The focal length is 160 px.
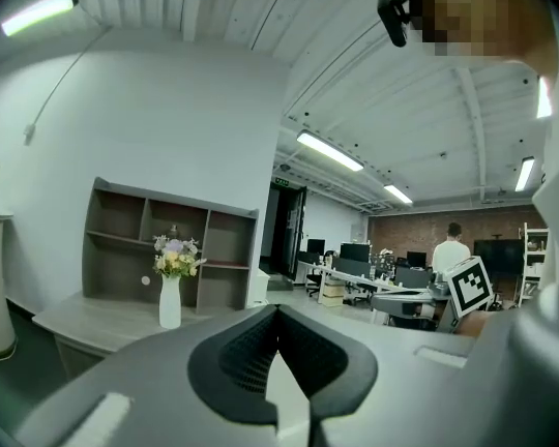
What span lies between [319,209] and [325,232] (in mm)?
656

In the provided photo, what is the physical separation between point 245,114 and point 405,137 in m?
2.280

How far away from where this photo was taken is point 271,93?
104.4 centimetres

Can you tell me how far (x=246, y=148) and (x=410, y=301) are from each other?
104.5cm

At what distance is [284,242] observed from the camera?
3.971 meters

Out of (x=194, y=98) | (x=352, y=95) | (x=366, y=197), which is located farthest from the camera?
(x=366, y=197)

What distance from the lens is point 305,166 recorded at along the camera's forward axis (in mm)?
2948

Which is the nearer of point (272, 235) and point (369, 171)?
point (369, 171)

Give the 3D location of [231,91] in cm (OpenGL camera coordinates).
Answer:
(-33.4, 94.2, -89.4)

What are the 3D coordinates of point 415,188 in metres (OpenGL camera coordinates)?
(3.371, 0.880, -3.145)

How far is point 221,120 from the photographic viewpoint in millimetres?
862

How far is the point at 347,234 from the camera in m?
4.605

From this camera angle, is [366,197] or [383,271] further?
[366,197]

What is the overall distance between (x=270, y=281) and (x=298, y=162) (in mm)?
2673

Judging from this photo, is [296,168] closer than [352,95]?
No

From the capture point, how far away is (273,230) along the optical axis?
13.610 feet

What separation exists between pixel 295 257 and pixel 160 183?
3099 mm

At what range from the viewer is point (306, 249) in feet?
12.497

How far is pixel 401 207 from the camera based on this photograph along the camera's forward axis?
4063mm

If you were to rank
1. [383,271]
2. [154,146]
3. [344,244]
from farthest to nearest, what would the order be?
[344,244], [383,271], [154,146]

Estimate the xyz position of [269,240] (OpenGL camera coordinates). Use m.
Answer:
(-0.258, -0.449, -4.068)

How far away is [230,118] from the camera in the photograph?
2.921 feet

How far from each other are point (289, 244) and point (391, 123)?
3.077 meters
